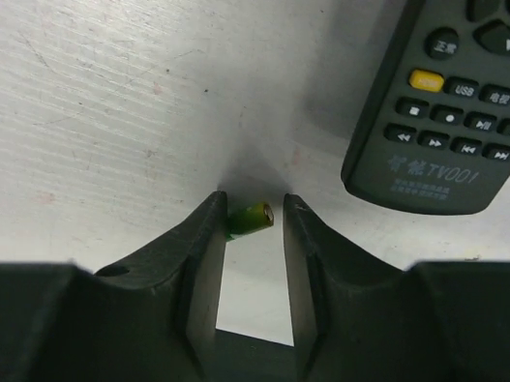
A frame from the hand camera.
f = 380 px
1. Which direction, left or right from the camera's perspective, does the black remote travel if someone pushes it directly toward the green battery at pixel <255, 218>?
left
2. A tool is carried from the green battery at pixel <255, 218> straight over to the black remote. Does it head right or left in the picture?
right
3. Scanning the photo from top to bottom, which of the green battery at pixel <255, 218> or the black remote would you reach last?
the green battery
